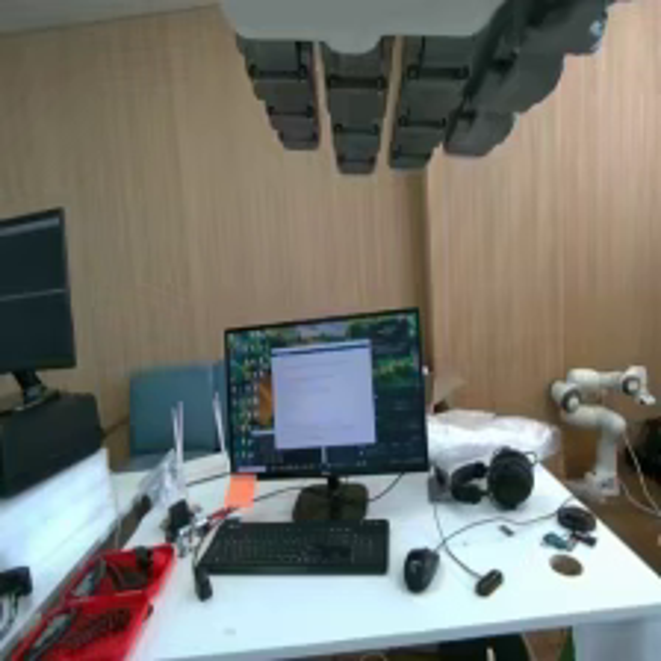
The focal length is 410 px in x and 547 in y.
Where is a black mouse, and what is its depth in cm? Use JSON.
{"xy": [420, 565], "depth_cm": 82.6}
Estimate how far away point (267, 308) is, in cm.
288.6
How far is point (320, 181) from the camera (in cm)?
282.2
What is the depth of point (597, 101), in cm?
264.5
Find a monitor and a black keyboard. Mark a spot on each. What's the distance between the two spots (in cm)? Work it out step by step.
Monitor: pixel (334, 396), depth ≈ 109.7 cm
Black keyboard: pixel (308, 547), depth ≈ 95.3 cm
Difference across the image ≈ 25.8 cm
Depth difference = 109.7 − 95.3 = 14.4 cm
Distance = √(difference across the image² + depth difference²) = √(25.8² + 14.4²) = 29.5 cm
